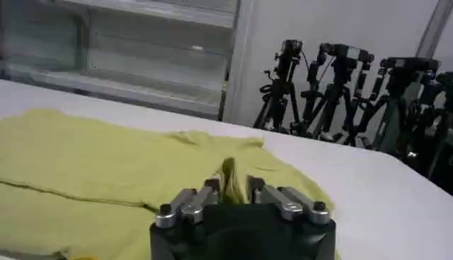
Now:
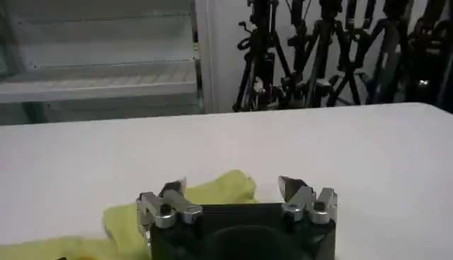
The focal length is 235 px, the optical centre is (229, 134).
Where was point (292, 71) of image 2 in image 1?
[301, 119]
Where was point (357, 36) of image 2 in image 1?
[364, 104]
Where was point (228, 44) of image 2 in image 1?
[253, 87]
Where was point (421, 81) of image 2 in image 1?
[410, 153]
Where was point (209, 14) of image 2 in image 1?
[243, 59]
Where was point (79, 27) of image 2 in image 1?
[138, 45]
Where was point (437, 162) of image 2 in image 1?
[372, 181]
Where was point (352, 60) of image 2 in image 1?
[356, 124]
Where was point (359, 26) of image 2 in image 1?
[366, 97]
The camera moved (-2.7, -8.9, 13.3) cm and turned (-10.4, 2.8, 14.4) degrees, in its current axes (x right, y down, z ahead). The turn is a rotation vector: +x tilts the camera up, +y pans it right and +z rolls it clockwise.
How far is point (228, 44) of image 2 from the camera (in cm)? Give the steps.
In image 1: (253, 87)
Lens distortion: small
Without the rotation = (253, 87) rotated by (10.4, -2.8, -14.4) degrees = (224, 38)
Parallax in y = 38 - 44 = -6 px, too small to triangulate
Depth by eye ≈ 131.5 cm
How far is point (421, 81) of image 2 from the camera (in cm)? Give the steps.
In image 1: (410, 153)
Lens distortion: small
Without the rotation = (410, 153) rotated by (10.4, -2.8, -14.4) degrees = (389, 67)
Parallax in x = 389 - 421 = -32 px
Pixels from centre = 389 - 229 = 160 px
Depth = (focal length · move right - pixels from centre · move ahead) / parallax = (235 · (-2.7) - 160 · 13.3) / (-32) = (-634.5 - 2128) / (-32) = -2762.5 / (-32) = 86.3 cm
